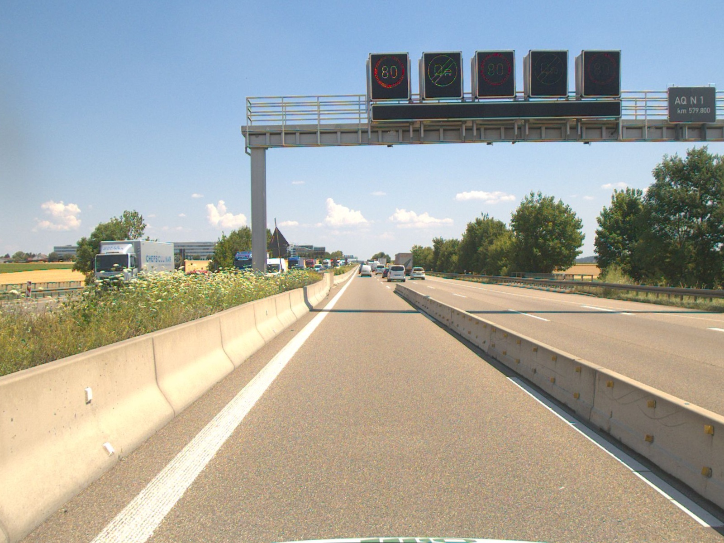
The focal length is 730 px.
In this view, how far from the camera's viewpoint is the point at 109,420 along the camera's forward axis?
5898 mm

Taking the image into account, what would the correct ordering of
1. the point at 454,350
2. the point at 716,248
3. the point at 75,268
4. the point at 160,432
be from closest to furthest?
1. the point at 160,432
2. the point at 454,350
3. the point at 716,248
4. the point at 75,268

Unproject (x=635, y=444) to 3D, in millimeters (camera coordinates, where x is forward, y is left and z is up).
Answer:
(6358, -2396, -1446)

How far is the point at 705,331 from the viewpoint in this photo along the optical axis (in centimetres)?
1834

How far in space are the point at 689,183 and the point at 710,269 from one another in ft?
22.0

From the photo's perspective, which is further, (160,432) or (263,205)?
(263,205)

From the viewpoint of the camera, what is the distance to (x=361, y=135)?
26621mm

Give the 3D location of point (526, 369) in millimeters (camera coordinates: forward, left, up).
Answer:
(10553, -2382, -1348)

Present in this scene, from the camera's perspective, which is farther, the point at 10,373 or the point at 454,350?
the point at 454,350

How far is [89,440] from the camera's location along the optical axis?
213 inches

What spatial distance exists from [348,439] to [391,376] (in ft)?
12.9

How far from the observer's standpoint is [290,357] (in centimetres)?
1260

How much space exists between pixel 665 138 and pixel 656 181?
34.5 meters

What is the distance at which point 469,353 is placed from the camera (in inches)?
532

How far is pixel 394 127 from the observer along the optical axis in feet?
87.3

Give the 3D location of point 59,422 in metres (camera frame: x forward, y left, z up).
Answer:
(4.97, 2.04, -0.97)

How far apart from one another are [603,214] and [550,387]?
63.4 m

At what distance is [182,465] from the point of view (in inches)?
226

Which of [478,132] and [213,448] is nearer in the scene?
[213,448]

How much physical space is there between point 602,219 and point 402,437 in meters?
67.6

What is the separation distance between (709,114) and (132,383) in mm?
25567

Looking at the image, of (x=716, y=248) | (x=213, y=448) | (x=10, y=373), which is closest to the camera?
(x=10, y=373)

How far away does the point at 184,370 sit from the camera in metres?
8.42
